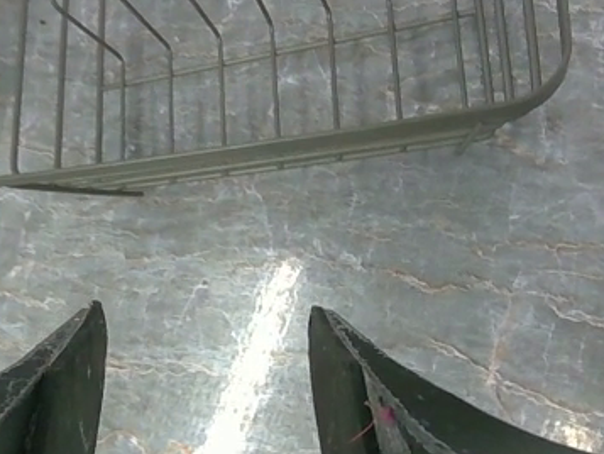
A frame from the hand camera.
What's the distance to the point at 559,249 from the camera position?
31.6 centimeters
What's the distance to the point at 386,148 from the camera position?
32.0 centimeters
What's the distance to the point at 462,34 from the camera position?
34.6 centimeters
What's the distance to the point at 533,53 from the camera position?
33.2 centimeters
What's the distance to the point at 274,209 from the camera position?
35.4 centimeters
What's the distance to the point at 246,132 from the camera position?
36.7 centimeters
